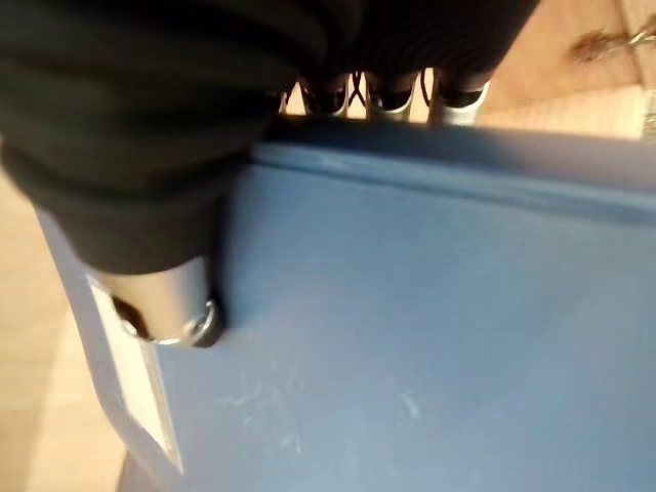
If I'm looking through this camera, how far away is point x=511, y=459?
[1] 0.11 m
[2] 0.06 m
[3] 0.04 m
2
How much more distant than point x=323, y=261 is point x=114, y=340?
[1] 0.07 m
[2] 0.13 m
1
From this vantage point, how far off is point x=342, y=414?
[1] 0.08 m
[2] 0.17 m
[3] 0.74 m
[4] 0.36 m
1
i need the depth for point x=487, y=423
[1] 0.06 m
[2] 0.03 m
1
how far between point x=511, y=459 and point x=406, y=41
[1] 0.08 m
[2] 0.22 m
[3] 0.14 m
1
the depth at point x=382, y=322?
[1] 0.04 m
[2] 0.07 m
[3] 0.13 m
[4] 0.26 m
2
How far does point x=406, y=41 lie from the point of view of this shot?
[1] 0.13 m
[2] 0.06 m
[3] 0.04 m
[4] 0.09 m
2
